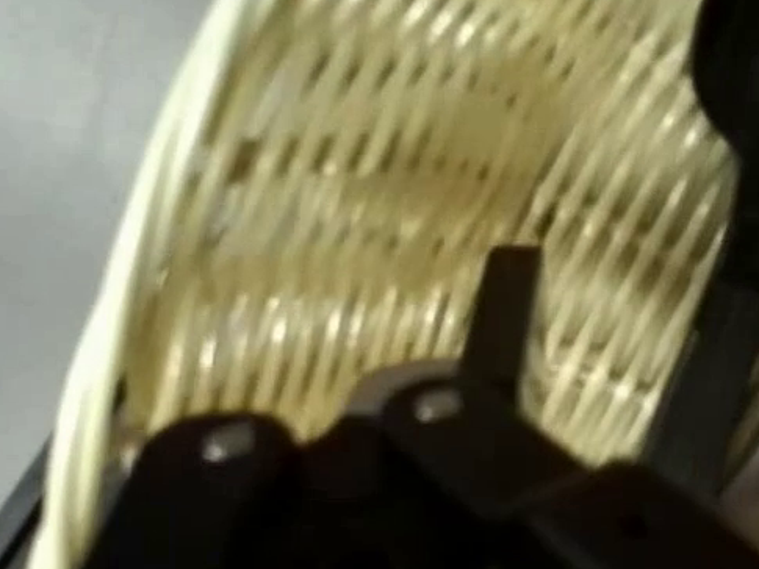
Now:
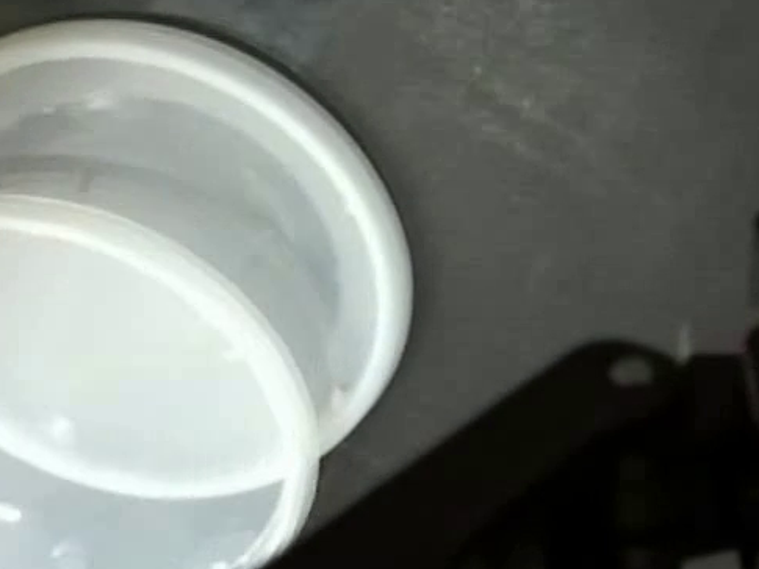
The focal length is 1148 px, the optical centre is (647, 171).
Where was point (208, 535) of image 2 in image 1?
out of view
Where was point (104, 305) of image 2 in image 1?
out of view
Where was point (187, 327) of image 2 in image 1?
out of view
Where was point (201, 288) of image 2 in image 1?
out of view
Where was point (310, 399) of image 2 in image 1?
out of view
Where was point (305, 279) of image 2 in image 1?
out of view
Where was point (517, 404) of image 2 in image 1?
on the gripper
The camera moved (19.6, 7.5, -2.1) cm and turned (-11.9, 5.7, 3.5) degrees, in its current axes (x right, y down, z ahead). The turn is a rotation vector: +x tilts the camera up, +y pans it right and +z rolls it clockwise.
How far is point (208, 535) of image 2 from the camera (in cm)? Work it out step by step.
In image 1: out of view, so can't triangulate
Depth ≈ 28.6 cm
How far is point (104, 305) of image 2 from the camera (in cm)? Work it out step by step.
In image 1: out of view, so can't triangulate
Depth ≈ 26.5 cm
